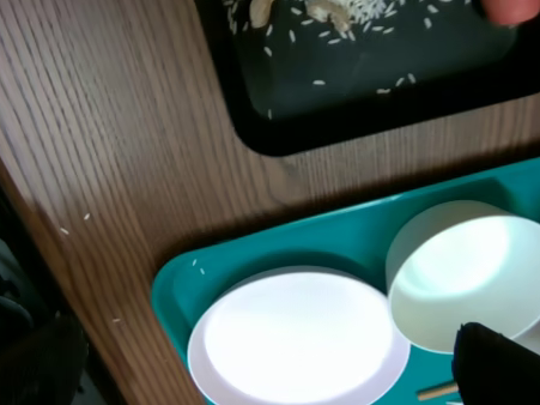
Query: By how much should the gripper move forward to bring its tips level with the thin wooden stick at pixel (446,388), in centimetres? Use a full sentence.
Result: The fingertips would draw even with the thin wooden stick at pixel (446,388) after a forward move of 19.0 centimetres.
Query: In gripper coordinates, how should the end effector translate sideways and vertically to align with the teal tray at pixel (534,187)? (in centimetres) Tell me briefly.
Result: Go 19.3 centimetres right and 4.3 centimetres down.
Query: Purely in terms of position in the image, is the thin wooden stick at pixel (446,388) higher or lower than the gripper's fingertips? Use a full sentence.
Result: The thin wooden stick at pixel (446,388) is lower in the image.
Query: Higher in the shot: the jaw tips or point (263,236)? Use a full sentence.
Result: In the shot, point (263,236) appears higher than the jaw tips.
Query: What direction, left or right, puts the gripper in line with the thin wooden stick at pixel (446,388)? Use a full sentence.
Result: Compared with the jaws, the thin wooden stick at pixel (446,388) is off to the right.
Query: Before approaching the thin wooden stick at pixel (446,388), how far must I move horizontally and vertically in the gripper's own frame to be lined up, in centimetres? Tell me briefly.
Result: Move 17.4 centimetres right and 26.3 centimetres down.
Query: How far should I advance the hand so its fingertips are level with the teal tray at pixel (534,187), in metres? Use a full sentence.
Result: The approach depth from the fingertips to the teal tray at pixel (534,187) is about 0.187 metres.
